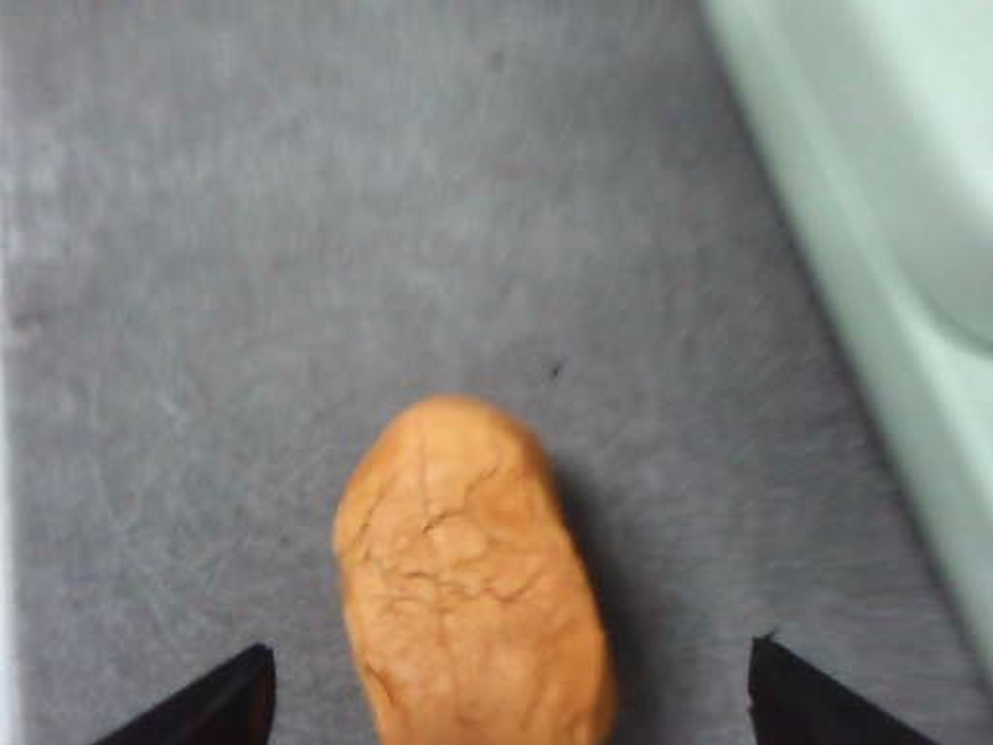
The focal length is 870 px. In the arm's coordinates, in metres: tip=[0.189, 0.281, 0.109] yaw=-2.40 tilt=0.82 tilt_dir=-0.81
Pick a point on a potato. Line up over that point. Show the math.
Potato: pixel (473, 616)
Where the gripper would land: (517, 715)
Gap right in the image ~ -0.009 m
Gap up in the image ~ 0.019 m
Image right, in the arm's axes = (cos(yaw), sin(yaw)) = (cos(-2.40), sin(-2.40)) = (-0.737, -0.675)
Image up, in the arm's axes = (-sin(yaw), cos(yaw)) = (0.675, -0.737)
Move = gap right * image right + gap up * image up = -0.009 * (-0.737, -0.675) + 0.019 * (0.675, -0.737) = (0.019, -0.008) m
Target = tip + move = (0.189, 0.281) + (0.019, -0.008) = (0.208, 0.273) m
Length of the move = sqrt(0.019**2 + (-0.008)**2) = 0.021 m
Lined up already (within 0.02 m)? 0.021 >= 0.02, so no
